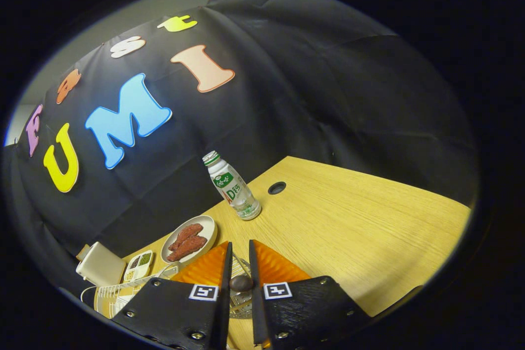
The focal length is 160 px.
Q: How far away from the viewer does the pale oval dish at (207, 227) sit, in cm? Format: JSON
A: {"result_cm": 43.0}
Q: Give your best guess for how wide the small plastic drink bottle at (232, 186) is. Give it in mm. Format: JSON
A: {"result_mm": 59}
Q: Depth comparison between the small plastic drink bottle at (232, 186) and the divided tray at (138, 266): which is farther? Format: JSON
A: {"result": "divided tray"}
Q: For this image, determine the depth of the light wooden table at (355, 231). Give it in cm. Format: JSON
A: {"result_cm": 18.6}
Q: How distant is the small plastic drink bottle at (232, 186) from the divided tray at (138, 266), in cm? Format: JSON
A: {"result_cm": 44.6}
